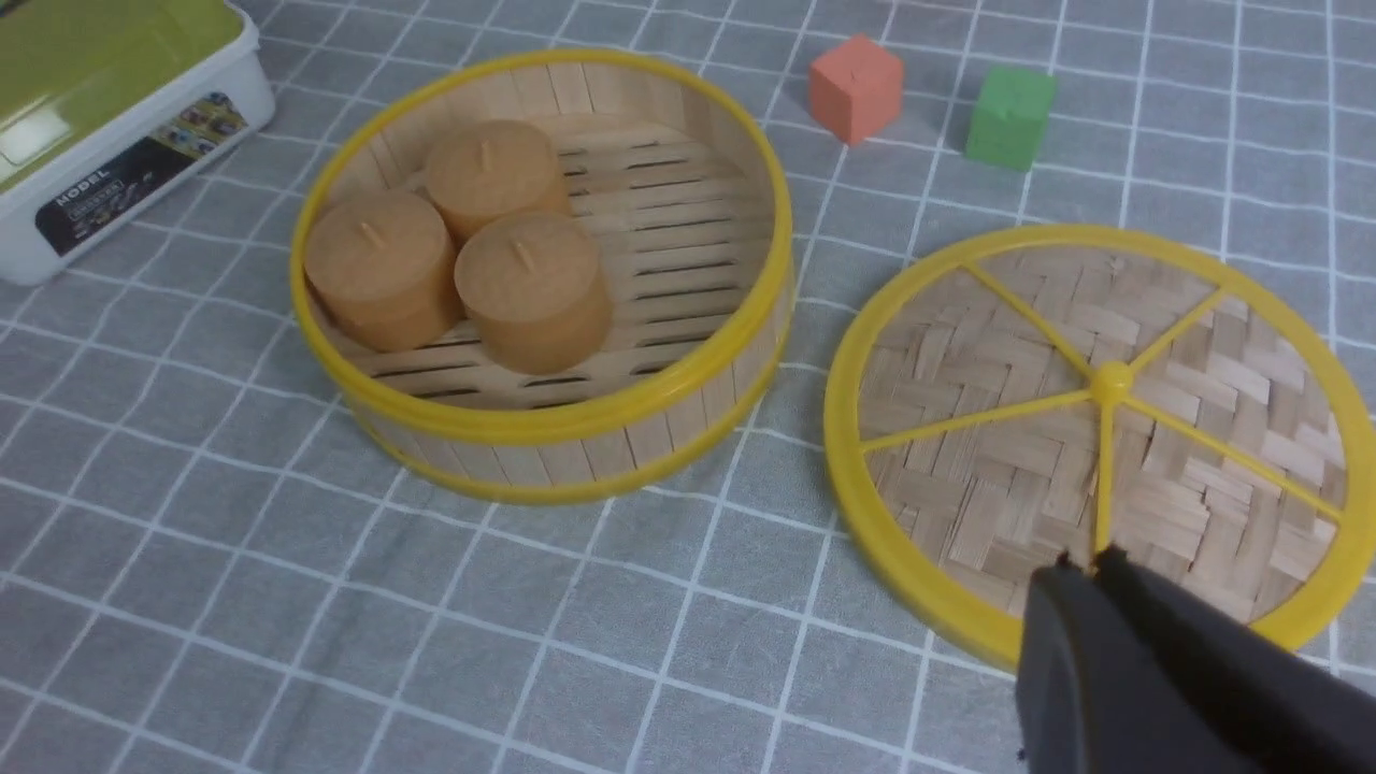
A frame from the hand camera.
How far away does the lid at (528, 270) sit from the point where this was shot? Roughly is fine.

about 0.42m

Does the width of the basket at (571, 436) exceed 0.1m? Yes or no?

yes

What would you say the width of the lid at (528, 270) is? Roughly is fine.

about 0.06m

